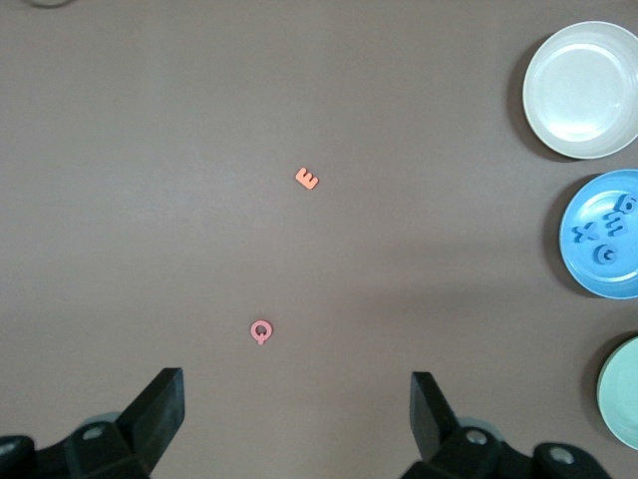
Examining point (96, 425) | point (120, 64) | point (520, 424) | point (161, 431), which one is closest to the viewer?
point (96, 425)

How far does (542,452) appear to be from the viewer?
3.83 inches

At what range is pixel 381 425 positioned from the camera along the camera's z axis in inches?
24.81

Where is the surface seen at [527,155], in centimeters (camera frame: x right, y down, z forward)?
(32.1, -13.8, 59.9)

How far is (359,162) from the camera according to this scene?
599 mm

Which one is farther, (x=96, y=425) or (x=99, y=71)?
(x=99, y=71)

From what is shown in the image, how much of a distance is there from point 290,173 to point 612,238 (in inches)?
20.30

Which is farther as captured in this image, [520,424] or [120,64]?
[520,424]

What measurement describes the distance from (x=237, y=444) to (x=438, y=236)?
471 millimetres

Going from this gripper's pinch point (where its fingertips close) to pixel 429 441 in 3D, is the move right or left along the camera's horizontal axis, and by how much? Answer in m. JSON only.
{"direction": "right", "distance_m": 0.044}

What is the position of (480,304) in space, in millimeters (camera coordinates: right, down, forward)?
(254, 98, 616)

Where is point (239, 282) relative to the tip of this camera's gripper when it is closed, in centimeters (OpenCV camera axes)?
(-12.0, 0.0, 44.9)

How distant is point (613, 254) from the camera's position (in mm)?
603

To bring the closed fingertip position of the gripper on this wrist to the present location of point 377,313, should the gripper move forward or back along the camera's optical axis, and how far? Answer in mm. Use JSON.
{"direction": "forward", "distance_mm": 452}

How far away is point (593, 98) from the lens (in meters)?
0.588

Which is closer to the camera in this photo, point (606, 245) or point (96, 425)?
point (96, 425)

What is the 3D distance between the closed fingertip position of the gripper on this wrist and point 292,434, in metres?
0.532

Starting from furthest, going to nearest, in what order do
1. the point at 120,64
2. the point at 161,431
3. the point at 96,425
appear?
the point at 120,64, the point at 161,431, the point at 96,425

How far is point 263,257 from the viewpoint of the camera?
2.001ft

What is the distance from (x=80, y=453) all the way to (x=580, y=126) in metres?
0.714

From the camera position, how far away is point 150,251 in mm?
609

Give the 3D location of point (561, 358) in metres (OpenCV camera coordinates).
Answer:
(0.390, 0.187, 0.623)

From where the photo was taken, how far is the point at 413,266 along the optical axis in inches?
24.06

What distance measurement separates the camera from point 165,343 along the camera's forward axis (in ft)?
2.035

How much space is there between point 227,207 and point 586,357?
2.056 feet

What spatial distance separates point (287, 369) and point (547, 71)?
2.020 ft

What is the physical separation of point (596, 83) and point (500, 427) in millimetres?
564
